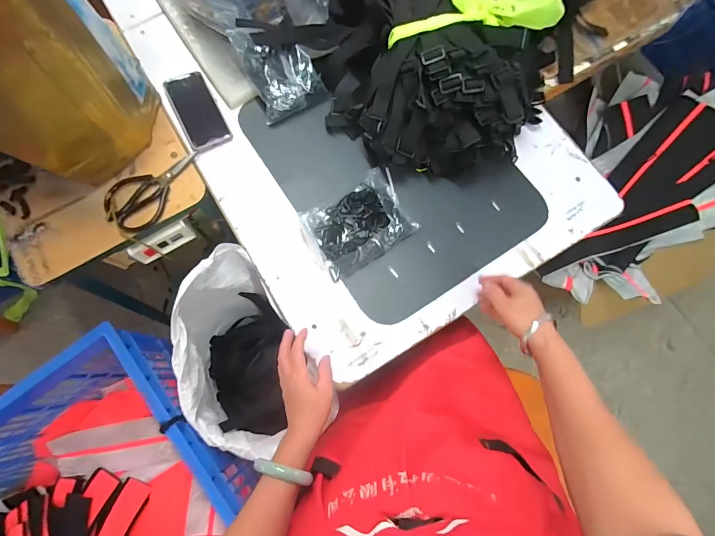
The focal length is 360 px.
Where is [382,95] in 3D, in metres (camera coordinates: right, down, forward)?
(0.040, -0.276, 0.590)

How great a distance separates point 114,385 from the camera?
0.912 meters

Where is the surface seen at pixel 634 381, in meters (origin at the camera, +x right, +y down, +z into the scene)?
(0.916, 0.377, 1.184)

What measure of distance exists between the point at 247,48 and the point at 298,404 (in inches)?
23.96

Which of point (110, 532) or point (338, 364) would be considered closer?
point (338, 364)

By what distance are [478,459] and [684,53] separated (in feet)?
5.383

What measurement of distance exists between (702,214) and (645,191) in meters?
0.160

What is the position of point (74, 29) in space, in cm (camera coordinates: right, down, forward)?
(-36.3, -30.4, 46.8)

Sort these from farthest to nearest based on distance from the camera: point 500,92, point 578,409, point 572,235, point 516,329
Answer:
point 572,235 > point 500,92 > point 516,329 > point 578,409

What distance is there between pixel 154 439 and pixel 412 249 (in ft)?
2.877

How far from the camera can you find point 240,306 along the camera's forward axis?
0.821 meters

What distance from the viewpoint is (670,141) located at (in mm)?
1036

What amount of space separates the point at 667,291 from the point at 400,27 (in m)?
1.154

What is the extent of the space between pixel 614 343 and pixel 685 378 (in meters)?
0.223

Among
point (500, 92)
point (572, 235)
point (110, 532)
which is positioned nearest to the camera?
point (500, 92)

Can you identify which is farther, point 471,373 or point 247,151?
point 247,151

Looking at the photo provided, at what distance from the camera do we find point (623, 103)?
3.544ft

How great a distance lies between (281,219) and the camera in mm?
628

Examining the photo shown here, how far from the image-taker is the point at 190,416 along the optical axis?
601 millimetres

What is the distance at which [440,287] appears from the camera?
61.2cm

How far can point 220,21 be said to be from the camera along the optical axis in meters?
0.668

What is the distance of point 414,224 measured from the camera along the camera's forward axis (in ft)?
1.991

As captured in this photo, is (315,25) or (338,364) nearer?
(338,364)
